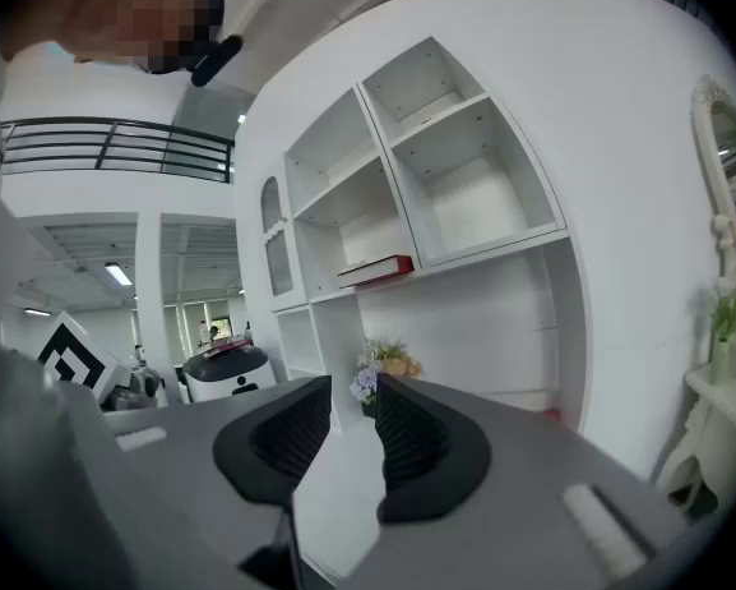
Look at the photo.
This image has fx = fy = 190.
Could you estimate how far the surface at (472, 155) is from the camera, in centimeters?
The surface at (472, 155) sits about 48.0 centimeters away.
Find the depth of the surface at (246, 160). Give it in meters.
Around 1.388 meters.
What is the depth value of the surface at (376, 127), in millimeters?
It's roughly 421 millimeters from the lens.
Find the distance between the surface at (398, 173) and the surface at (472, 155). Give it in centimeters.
29.6 centimeters or so.
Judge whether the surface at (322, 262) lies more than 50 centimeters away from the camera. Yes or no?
Yes
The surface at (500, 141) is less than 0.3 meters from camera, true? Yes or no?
No
